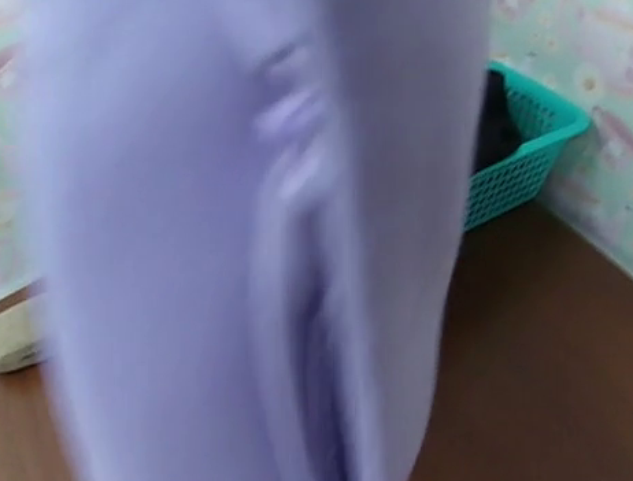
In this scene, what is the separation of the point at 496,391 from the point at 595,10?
0.36 metres

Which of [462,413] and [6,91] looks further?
[6,91]

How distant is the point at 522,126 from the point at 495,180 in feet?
0.47

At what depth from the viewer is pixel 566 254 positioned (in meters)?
0.52

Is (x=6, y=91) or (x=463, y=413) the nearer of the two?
(x=463, y=413)

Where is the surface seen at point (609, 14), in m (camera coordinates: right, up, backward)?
(0.266, 0.219, -0.454)

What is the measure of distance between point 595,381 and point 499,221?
20.1 centimetres

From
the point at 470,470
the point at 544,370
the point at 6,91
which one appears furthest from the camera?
the point at 6,91

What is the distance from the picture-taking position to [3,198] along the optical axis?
554mm

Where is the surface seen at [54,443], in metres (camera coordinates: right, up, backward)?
(-0.213, -0.156, -0.405)

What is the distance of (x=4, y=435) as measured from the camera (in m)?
0.41

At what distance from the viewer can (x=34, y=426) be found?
16.42 inches

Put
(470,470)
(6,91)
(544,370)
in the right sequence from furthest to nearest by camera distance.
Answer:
(6,91)
(544,370)
(470,470)

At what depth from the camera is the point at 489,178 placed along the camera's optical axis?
0.49 m

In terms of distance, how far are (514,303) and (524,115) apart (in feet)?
0.75

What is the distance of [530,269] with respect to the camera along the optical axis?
0.51m

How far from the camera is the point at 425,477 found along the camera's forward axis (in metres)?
0.37

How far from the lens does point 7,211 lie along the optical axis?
1.856 feet

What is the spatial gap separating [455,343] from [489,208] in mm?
154

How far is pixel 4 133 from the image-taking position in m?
0.52

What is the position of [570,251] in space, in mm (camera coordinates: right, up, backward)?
(245, -7, -524)

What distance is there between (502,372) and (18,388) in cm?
41.2

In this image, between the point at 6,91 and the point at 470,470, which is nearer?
the point at 470,470
